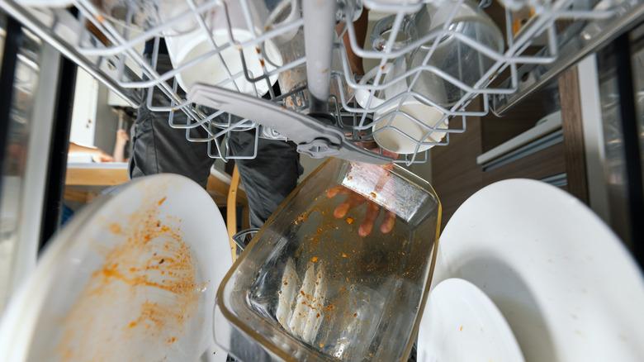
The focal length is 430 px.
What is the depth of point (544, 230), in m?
0.79
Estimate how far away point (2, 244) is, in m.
0.88
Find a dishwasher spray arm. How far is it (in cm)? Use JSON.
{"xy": [286, 123], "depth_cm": 68.2}
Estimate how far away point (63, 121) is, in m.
1.02
